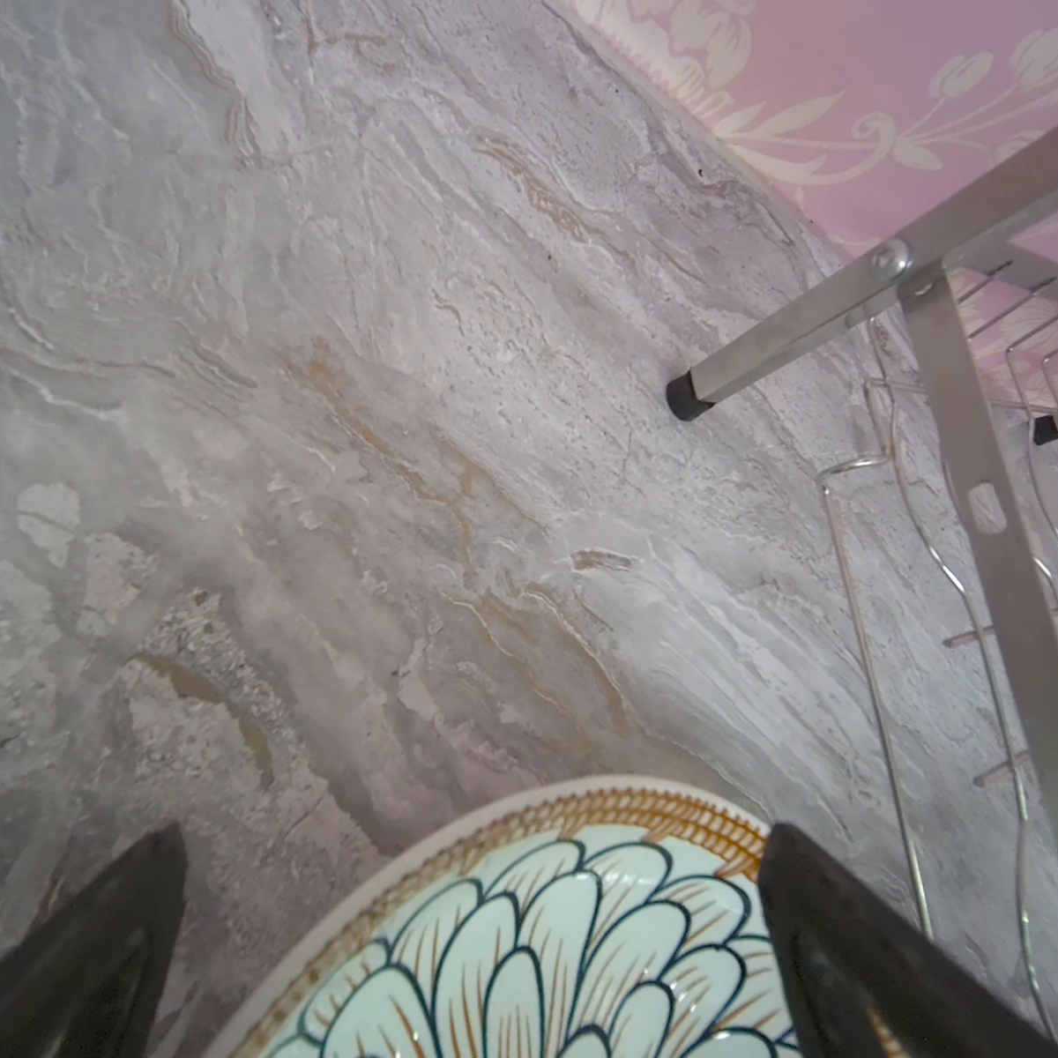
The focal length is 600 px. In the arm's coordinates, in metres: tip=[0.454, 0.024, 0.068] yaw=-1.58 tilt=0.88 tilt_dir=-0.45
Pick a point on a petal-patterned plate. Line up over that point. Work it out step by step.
Petal-patterned plate: pixel (563, 931)
Going straight down, the gripper lands at: (427, 844)
Offset right in the image ~ 0.051 m
Offset up in the image ~ -0.027 m
Image right, in the arm's axes = (cos(yaw), sin(yaw)) = (cos(-1.58), sin(-1.58)) = (-0.009, -1.000)
Image up, in the arm's axes = (-sin(yaw), cos(yaw)) = (1.000, -0.009)
Move = offset right * image right + offset up * image up = 0.051 * (-0.009, -1.000) + (-0.027) * (1.000, -0.009) = (-0.027, -0.051) m
New position = tip + move = (0.454, 0.024) + (-0.027, -0.051) = (0.427, -0.027) m
Distance to move = sqrt((-0.027)**2 + (-0.051)**2) = 0.058 m
Already lined up (within 0.02 m)? 0.058 >= 0.02, so no
